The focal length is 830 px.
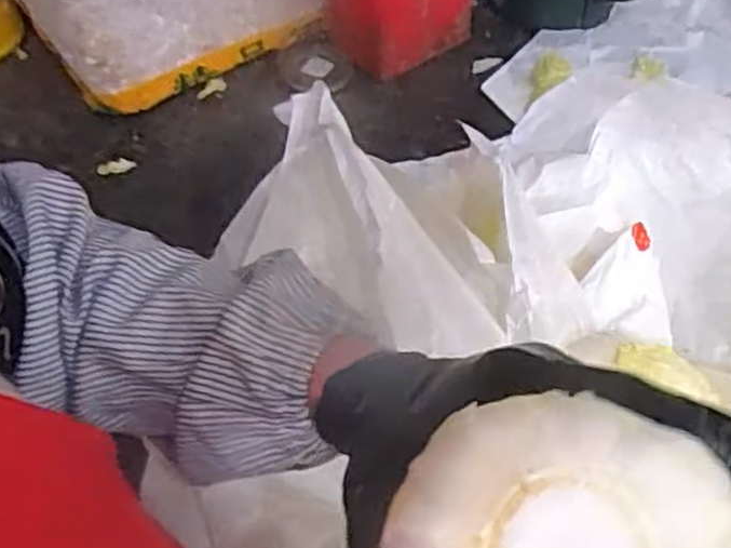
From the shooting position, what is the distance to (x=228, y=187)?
786mm

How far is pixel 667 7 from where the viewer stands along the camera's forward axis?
867 mm

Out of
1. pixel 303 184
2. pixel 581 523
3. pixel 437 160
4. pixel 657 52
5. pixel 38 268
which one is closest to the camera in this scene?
pixel 581 523

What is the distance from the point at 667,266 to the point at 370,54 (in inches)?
13.83

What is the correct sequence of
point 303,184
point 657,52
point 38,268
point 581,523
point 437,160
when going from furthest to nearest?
point 657,52, point 437,160, point 303,184, point 38,268, point 581,523

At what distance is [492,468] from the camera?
0.710 ft

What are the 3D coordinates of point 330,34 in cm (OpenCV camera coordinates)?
(-2.9, -22.5, 80.6)

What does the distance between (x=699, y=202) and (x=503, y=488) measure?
492mm

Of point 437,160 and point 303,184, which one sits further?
point 437,160

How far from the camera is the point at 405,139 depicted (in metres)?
0.766

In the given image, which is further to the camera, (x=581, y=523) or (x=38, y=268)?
(x=38, y=268)

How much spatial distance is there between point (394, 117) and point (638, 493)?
608 millimetres

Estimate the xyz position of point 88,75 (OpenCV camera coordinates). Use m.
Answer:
(-0.229, -0.166, 0.745)

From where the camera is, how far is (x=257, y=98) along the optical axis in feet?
2.618

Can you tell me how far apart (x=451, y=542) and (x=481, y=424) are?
0.115 feet

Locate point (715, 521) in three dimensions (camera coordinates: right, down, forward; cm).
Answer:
(8.9, 6.3, 19.9)

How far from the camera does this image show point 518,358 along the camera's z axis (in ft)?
0.940

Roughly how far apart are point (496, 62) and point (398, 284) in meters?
0.406

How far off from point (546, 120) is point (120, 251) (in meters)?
0.435

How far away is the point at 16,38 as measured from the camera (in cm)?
82.4

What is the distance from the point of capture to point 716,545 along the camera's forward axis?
0.198 meters

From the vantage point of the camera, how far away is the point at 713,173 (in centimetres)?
62.8
